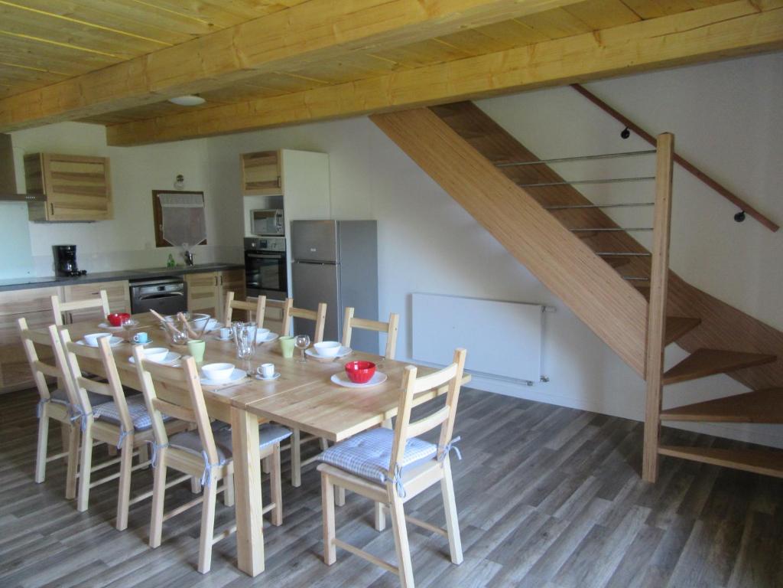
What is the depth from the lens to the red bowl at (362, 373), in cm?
241.2
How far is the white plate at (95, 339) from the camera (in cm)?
313.9
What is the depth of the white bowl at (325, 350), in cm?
288.3
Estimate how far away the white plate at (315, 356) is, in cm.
293.0
